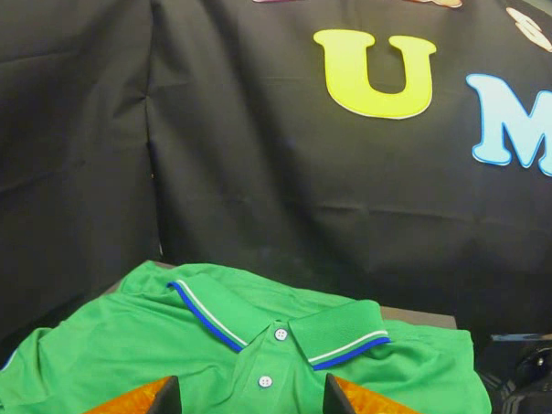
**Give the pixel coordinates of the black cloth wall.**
(34, 161)

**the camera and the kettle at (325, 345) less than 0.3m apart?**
not in frame

